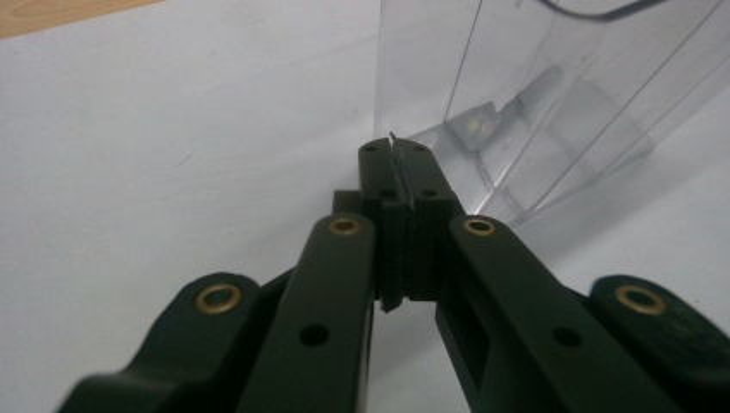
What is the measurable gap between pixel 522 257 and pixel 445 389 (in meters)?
0.07

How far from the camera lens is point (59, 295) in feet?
0.42

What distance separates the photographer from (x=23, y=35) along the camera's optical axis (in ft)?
0.63

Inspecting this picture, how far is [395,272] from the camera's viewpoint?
3.56 inches

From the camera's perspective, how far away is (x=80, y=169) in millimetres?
153

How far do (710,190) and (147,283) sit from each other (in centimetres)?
23.4

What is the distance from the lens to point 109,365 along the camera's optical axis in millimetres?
117

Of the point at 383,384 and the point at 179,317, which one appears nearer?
the point at 179,317

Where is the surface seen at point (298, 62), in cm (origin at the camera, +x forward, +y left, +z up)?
(19.2, 3.3, 7.4)

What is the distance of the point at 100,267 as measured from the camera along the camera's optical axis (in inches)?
5.21

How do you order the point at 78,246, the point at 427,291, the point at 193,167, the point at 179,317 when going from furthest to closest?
the point at 193,167 → the point at 78,246 → the point at 427,291 → the point at 179,317

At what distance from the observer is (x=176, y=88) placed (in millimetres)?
178

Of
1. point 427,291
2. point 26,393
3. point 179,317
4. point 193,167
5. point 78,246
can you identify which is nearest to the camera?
point 179,317

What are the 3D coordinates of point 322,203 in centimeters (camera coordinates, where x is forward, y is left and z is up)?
(15.0, 1.6, 0.1)

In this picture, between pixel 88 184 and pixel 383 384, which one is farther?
pixel 88 184

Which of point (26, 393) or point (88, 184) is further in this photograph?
point (88, 184)

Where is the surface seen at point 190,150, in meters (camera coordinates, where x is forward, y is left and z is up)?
(0.160, 0.075, 0.024)

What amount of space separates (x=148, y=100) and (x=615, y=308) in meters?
0.19

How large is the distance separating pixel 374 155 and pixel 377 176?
13 mm

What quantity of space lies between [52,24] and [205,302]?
8.83 inches

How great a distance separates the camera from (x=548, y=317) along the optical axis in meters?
0.06

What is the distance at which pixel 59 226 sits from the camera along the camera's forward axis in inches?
5.49
